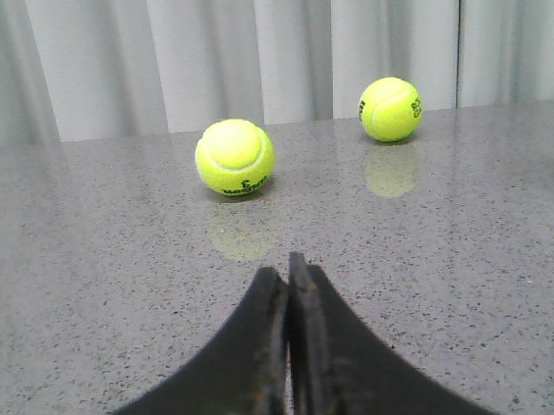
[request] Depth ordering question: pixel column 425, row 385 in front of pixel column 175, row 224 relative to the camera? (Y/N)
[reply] Y
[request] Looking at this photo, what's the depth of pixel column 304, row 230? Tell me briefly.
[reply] Roughly 0.365 metres from the viewpoint.
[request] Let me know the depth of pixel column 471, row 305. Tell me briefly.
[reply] Maybe 0.255 metres.
